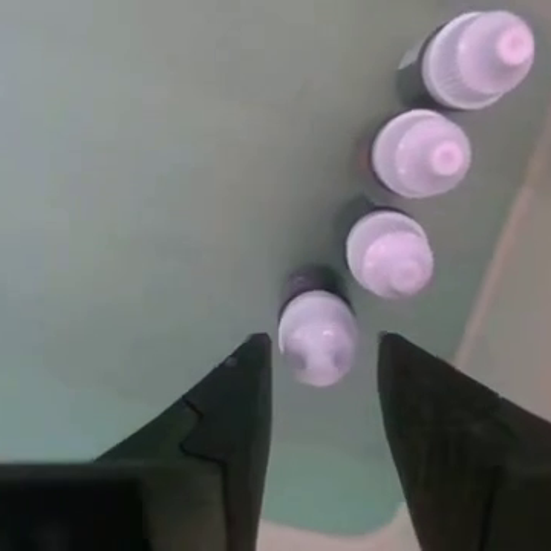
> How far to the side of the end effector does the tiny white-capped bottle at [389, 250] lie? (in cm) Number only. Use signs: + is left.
-0.8
